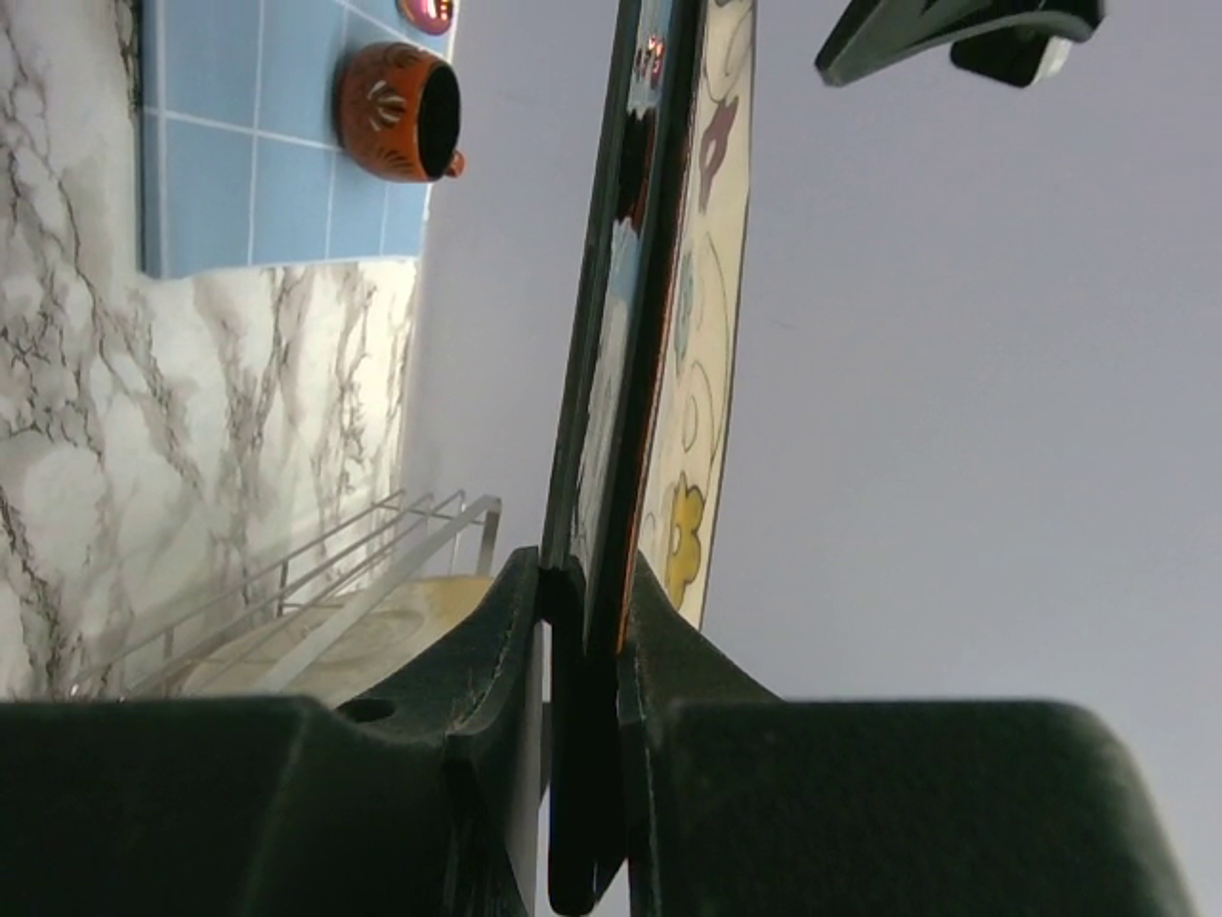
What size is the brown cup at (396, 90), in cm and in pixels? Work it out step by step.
Physical span: about 7.9 cm
Endpoints: (394, 42), (402, 179)
Apparent span = sqrt((402 - 394)^2 + (179 - 42)^2) = 137 px
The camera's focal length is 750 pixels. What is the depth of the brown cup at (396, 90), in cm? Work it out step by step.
Distance from the camera = focal length * physical span / apparent span = 750 * 7.9 / 137 = 43.2 cm
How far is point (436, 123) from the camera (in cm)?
49.9
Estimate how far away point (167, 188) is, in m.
0.329
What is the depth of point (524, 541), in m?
0.733
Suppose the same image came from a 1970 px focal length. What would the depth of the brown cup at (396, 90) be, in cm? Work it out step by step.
Distance from the camera = focal length * physical span / apparent span = 1970 * 7.9 / 137 = 113.6 cm
